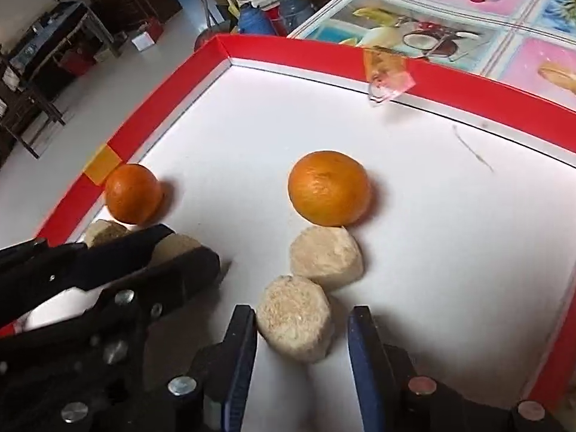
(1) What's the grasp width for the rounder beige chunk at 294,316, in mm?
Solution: 24
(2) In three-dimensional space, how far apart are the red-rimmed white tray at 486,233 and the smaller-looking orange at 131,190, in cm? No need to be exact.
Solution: 17
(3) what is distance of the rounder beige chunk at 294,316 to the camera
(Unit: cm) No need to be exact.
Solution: 11
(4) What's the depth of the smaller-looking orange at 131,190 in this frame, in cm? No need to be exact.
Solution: 17
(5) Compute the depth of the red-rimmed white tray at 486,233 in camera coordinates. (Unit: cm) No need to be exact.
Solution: 13
